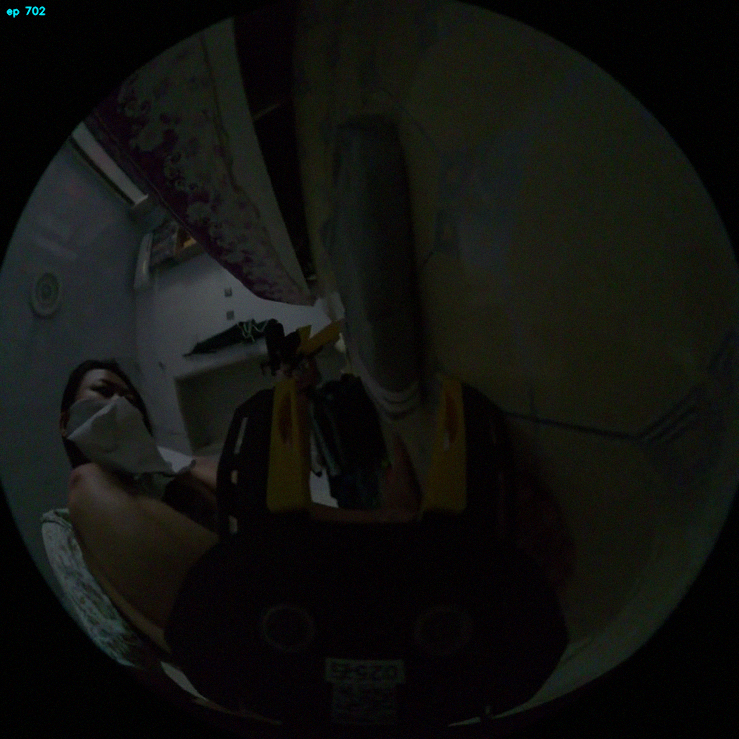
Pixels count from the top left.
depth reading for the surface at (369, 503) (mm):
781
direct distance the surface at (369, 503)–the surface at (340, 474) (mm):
167
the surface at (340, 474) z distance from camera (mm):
797
